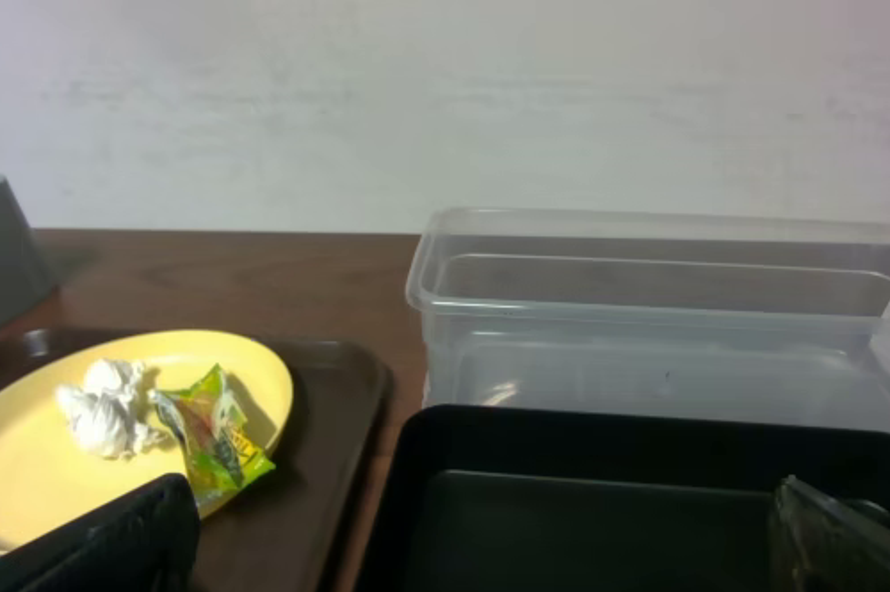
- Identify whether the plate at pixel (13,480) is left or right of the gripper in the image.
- left
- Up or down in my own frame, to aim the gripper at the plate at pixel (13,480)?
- down
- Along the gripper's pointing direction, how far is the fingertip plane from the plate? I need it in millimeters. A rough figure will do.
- about 174 millimeters
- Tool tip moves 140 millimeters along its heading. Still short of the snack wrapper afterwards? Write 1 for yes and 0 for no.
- 1
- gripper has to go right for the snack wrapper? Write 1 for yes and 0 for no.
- 0
